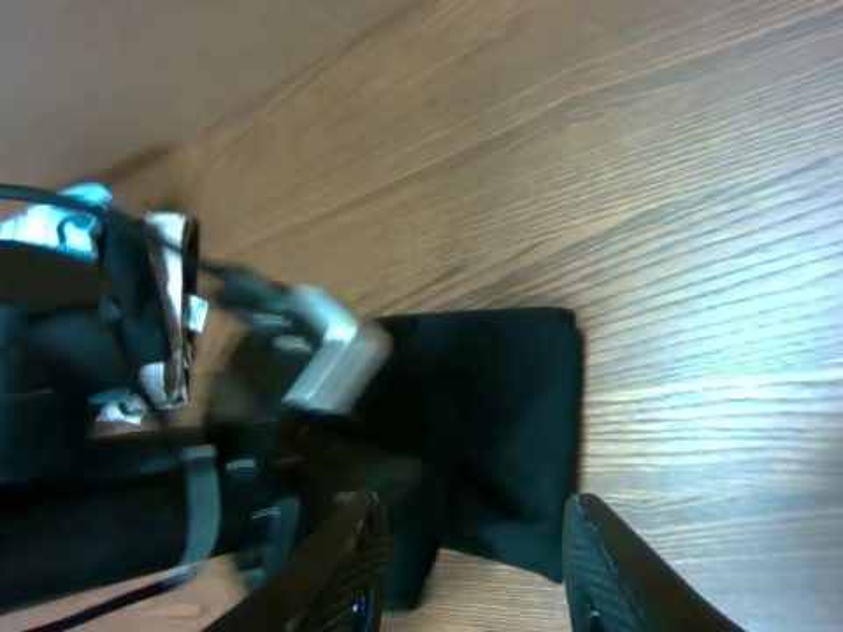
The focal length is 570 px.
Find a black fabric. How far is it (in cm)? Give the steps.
Location: (471, 401)
Edges: (465, 314), (480, 555)
Span in the image = sqrt((480 - 465)^2 + (555 - 314)^2) = 241 px
Physical span: about 18.6 cm
Depth = focal length * physical span / span in the image = 570 * 18.6 / 241 = 44.0 cm
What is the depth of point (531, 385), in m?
0.418
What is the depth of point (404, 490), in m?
0.294
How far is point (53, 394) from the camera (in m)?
0.168
